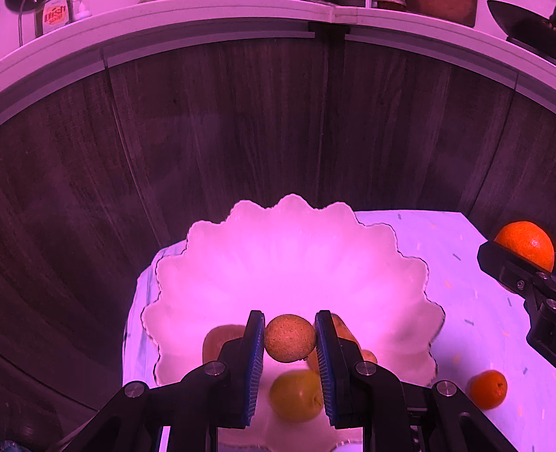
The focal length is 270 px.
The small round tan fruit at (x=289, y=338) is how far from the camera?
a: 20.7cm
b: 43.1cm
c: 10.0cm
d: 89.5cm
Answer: c
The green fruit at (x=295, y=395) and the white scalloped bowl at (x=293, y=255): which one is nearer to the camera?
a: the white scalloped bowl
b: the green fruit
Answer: b
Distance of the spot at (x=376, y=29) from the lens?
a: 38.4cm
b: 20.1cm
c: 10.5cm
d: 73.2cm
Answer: a
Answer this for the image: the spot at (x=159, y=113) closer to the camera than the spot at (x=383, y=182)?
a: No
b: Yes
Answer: b
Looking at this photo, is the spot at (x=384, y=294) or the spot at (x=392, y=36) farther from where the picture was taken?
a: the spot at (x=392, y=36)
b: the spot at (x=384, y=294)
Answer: a
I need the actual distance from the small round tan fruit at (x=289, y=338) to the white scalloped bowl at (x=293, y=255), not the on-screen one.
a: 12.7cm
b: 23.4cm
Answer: b
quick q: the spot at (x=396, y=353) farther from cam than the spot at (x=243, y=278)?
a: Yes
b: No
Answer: b
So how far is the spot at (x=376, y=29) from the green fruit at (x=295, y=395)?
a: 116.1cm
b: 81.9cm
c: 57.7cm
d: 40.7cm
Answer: c
